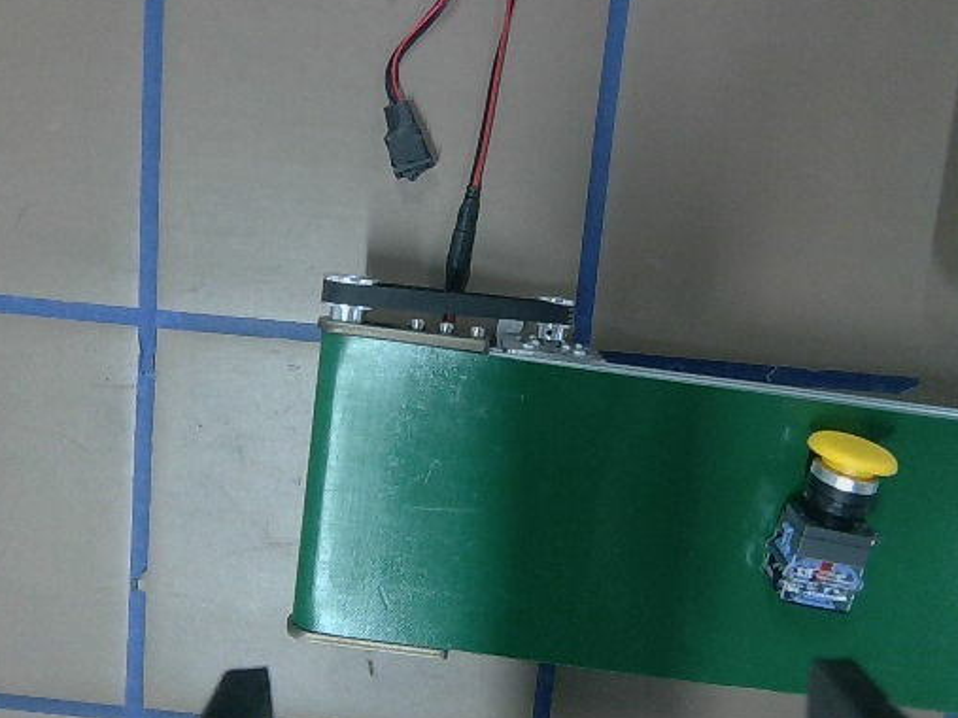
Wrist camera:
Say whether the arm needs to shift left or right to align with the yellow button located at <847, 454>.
right
